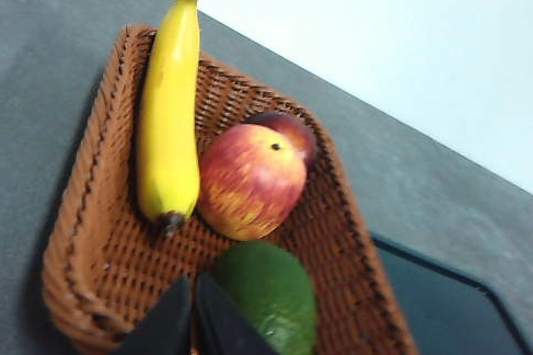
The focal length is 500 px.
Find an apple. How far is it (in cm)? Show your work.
Position in the image: (251, 182)
Opposite edges: (206, 222), (288, 140)
Size in pixels = √((288 − 206)² + (222 − 140)²) = 116 px
True size ≈ 7.6 cm
Depth = focal length × true size ÷ size in pixels = 500 × 7.6 ÷ 116 = 32.8 cm
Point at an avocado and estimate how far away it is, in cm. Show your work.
Position in the image: (273, 295)
Opposite edges: (236, 245), (314, 340)
Size in pixels = √((314 − 236)² + (340 − 245)²) = 123 px
True size ≈ 6.0 cm
Depth = focal length × true size ÷ size in pixels = 500 × 6.0 ÷ 123 = 24.4 cm
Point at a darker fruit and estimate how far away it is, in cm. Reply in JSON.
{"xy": [290, 126], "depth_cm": 36.4}
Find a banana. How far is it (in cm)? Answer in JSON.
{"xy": [170, 116], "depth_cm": 32.2}
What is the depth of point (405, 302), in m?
0.412
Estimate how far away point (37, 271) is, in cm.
24.9
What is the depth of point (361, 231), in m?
0.325
